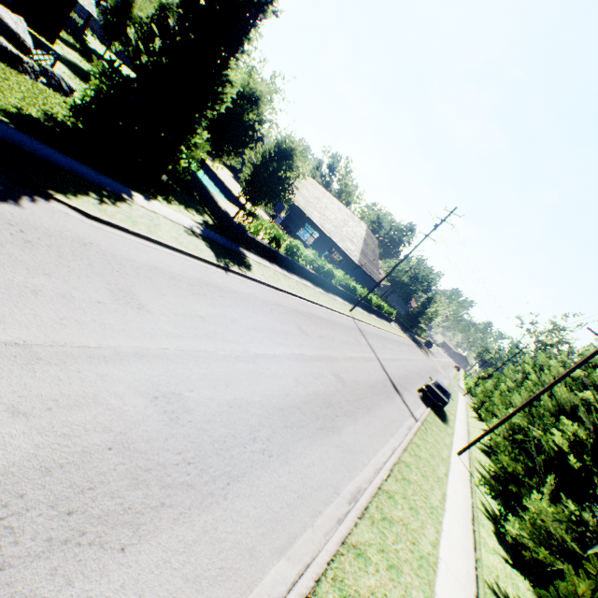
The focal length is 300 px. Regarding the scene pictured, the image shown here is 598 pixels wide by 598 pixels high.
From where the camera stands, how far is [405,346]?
4056cm

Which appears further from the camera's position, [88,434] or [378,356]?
[378,356]

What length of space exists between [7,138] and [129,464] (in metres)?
8.69

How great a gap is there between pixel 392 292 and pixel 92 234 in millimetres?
68548

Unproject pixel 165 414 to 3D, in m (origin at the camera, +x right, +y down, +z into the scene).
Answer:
(-2.16, 1.87, 4.85)

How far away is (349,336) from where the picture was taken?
19328mm

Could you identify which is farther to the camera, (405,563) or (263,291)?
(263,291)

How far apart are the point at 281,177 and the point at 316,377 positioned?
1067cm

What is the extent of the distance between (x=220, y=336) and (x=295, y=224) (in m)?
32.7

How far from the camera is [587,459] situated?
11023mm

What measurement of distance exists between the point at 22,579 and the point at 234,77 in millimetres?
15266

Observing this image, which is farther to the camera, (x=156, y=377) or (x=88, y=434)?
(x=156, y=377)

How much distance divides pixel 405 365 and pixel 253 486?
81.4 feet

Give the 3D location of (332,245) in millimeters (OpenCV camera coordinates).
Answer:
(3963, -6418, 35719)

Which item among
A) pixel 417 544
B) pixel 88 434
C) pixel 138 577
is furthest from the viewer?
pixel 417 544

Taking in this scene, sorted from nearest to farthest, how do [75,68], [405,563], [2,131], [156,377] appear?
[156,377] → [405,563] → [2,131] → [75,68]

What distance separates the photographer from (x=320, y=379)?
1055 centimetres

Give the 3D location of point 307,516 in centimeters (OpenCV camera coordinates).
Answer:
(16, 393, 541)

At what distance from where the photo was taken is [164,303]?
7184mm

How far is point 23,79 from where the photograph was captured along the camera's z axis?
37.6ft

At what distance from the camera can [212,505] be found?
4270 millimetres

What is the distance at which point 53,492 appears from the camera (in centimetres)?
313

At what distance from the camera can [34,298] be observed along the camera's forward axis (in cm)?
469
